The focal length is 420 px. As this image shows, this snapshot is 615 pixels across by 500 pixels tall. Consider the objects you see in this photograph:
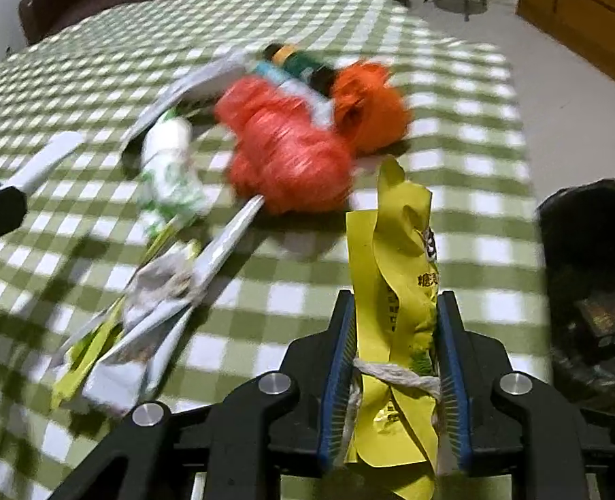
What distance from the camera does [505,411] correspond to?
0.222 ft

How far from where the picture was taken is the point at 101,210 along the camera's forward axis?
20.7 centimetres

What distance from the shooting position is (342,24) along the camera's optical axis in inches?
13.72

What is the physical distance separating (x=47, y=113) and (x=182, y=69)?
135 millimetres

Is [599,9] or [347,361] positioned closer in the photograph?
[347,361]

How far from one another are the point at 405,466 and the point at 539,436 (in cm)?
4.4

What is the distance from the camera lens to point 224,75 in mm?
233

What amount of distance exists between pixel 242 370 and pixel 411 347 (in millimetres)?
66

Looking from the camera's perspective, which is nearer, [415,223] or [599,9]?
[415,223]

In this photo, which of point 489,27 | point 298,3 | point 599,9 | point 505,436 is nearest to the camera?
point 505,436

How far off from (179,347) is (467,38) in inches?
67.91

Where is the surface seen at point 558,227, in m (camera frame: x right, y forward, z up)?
(0.214, 0.316, 0.015)

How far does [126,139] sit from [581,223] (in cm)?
35.7

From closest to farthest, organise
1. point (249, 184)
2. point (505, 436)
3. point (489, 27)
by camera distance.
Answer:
point (505, 436), point (249, 184), point (489, 27)

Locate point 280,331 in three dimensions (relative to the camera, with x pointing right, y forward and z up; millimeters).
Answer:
(-10, 147, -29)

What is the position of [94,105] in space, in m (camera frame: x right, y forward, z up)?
(-0.177, 0.294, 0.107)

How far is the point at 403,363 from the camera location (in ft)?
0.327

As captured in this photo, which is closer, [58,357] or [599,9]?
[58,357]

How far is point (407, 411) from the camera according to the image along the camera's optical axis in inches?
3.71

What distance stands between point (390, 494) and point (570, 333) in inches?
10.85

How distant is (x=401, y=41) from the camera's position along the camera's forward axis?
11.93 inches

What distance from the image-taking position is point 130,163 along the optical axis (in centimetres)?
23.1

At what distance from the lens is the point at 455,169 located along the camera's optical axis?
180 millimetres
